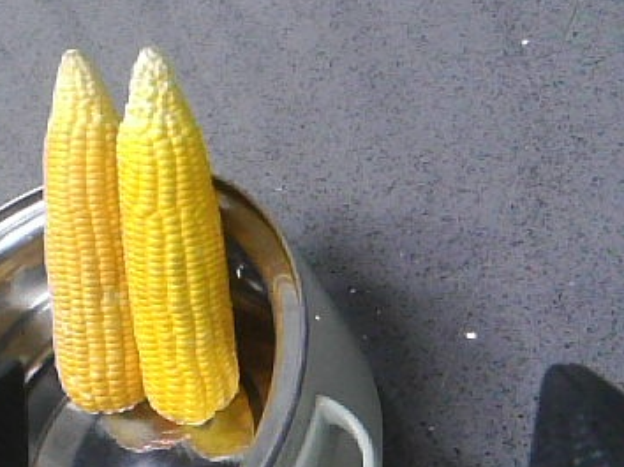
Q: Annotating this image, I draw a line starting at the corn cob and ending at the gripper. Does it head right or left?
A: right
Q: Suppose the corn cob gets bumped leftward in the photo. Does that move it toward the centre?
A: no
